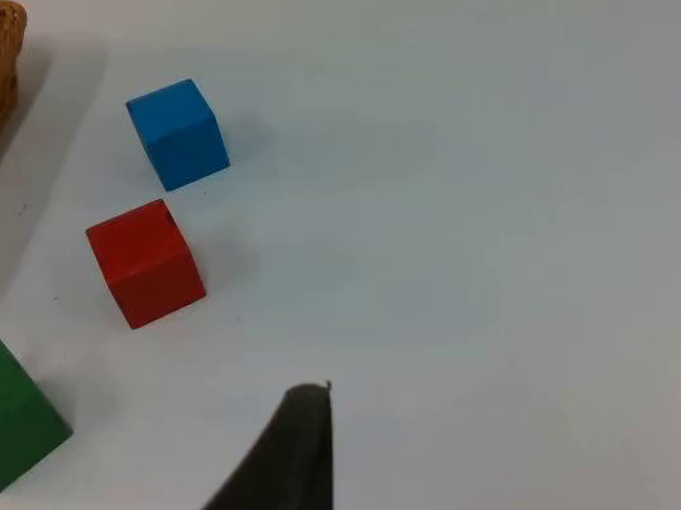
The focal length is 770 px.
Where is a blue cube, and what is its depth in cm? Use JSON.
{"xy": [172, 118], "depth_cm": 52.7}
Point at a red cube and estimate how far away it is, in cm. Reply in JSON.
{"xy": [142, 251], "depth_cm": 45.3}
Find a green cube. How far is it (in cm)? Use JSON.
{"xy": [13, 427], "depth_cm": 39.7}
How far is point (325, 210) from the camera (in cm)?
52.9
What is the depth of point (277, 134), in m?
0.583
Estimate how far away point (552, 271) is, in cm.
48.1
